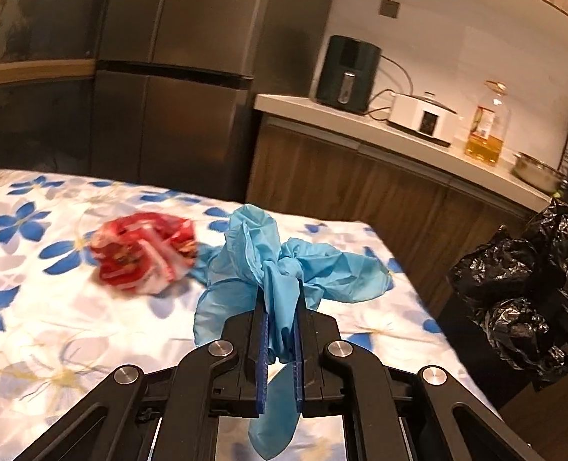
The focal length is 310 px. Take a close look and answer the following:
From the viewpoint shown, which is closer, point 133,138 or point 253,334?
point 253,334

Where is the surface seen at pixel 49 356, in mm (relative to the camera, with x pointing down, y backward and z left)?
(103, -172, 183)

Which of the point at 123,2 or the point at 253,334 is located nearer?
the point at 253,334

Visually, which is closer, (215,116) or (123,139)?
(215,116)

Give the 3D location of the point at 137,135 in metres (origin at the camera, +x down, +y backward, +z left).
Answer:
(-0.332, -0.951, 0.516)

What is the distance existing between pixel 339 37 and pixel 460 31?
599 mm

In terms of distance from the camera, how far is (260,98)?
2.848 feet

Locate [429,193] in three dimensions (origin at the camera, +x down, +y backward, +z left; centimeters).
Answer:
(-10.6, -82.0, -42.8)

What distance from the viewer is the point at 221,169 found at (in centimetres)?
89.4

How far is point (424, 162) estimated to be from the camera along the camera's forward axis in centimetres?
79.5

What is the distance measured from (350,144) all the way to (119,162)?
33.17 inches

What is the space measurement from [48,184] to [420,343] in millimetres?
593

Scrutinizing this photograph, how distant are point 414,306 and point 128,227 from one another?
1.178 ft

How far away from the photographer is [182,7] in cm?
71.3

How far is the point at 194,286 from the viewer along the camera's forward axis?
301 millimetres

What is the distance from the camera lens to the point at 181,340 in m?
0.238

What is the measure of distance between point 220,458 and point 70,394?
116mm

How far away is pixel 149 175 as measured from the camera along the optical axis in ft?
3.269

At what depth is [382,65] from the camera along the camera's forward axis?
3.844ft

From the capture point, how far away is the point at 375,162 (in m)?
0.847

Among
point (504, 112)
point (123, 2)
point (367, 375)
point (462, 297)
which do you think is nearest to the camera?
point (367, 375)

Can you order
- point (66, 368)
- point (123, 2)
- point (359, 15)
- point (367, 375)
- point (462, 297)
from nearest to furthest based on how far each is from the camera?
point (367, 375)
point (462, 297)
point (66, 368)
point (123, 2)
point (359, 15)

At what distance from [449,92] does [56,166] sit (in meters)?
1.758
